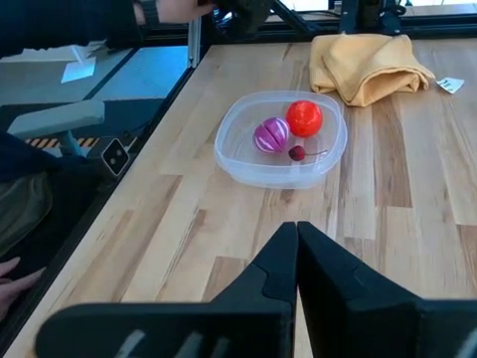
Ignore everything else; how wide is the orange toy fruit at <305, 112>?
(A) 1.5 cm (B) 2.8 cm (C) 5.2 cm
Answer: (C) 5.2 cm
what's the real distance the small cherry at <296, 152> to the orange toy fruit at <305, 112>
(A) 2.8 cm (B) 4.1 cm (C) 8.9 cm (D) 6.0 cm
Answer: (D) 6.0 cm
